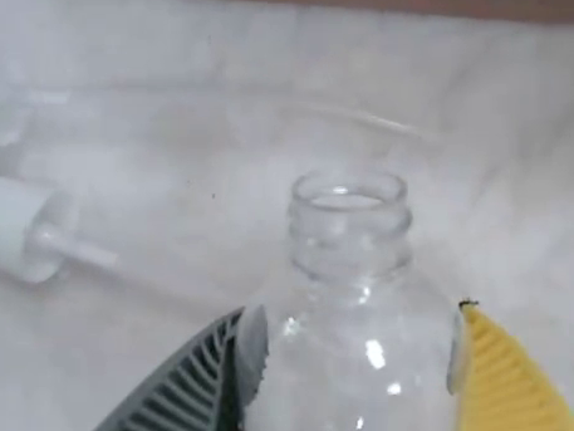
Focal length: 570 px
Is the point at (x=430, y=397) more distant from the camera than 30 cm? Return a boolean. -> false
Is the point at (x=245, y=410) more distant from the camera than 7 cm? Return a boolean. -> true
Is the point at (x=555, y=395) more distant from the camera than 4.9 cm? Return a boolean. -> true
